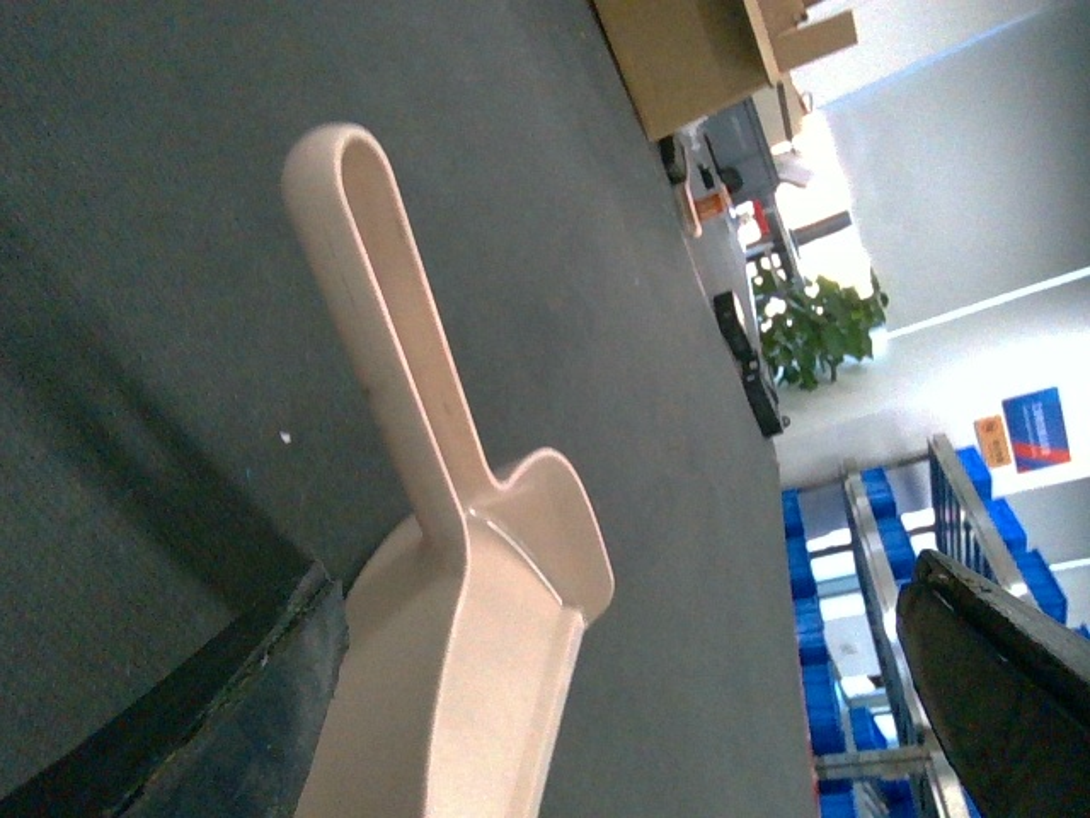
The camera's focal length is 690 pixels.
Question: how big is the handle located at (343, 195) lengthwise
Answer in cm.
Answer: 11.7

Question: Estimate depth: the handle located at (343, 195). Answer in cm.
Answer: 15.5

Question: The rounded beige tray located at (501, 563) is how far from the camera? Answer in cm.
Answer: 34.5

